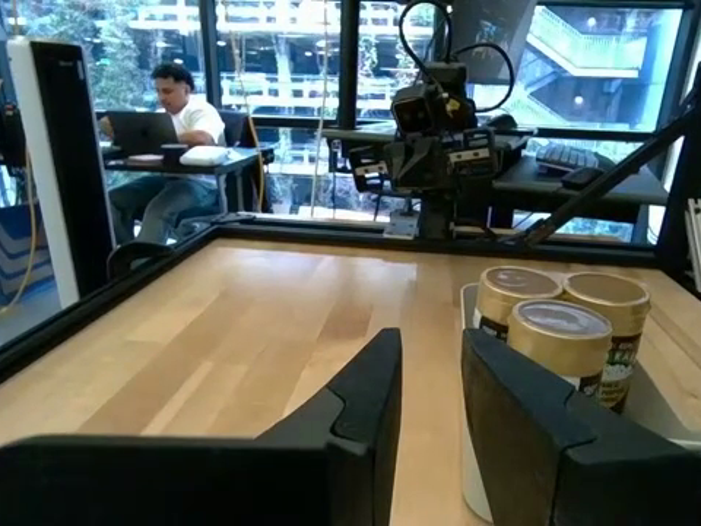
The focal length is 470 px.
Relative to the camera, the tan jars at (561, 322) sits at a depth of 28.1 centimeters.
The depth of the person at (173, 101) is 256.4 centimeters.
Comparing the spot at (440, 176) with the spot at (630, 27), the object at greater depth is the spot at (630, 27).
Comparing the spot at (232, 219) with the spot at (584, 31), the object at greater depth is the spot at (584, 31).
Comparing the spot at (24, 63) with the spot at (513, 501), the object at greater depth is the spot at (24, 63).
The camera is separated from the spot at (126, 50) by 330.5 centimeters.
